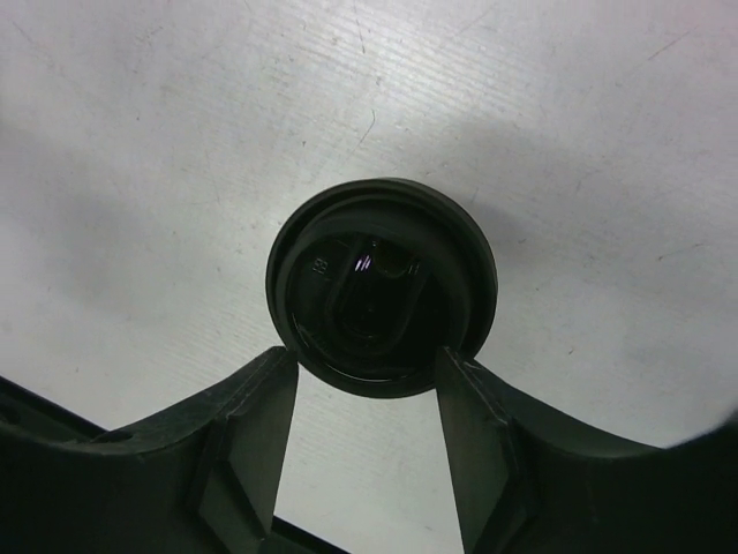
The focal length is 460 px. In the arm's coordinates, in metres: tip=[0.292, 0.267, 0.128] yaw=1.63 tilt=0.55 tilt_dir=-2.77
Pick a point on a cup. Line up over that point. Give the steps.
Cup: pixel (381, 271)
Where the gripper would land: (366, 312)
Gap right in the image ≈ 0.005 m
Gap up in the image ≈ 0.017 m
Image right, in the arm's axes = (cos(yaw), sin(yaw)) = (cos(1.63), sin(1.63)) = (-0.059, 0.998)
Image up, in the arm's axes = (-sin(yaw), cos(yaw)) = (-0.998, -0.059)
Move = gap right × image right + gap up × image up = 0.005 × (-0.059, 0.998) + 0.017 × (-0.998, -0.059) = (-0.017, 0.004) m
Goal = tip + move = (0.292, 0.267) + (-0.017, 0.004) = (0.275, 0.271) m
Length of the move = √((-0.017)² + 0.004²) = 0.017 m
Lined up to begin with (within 0.02 m)? 0.017 < 0.02, so yes
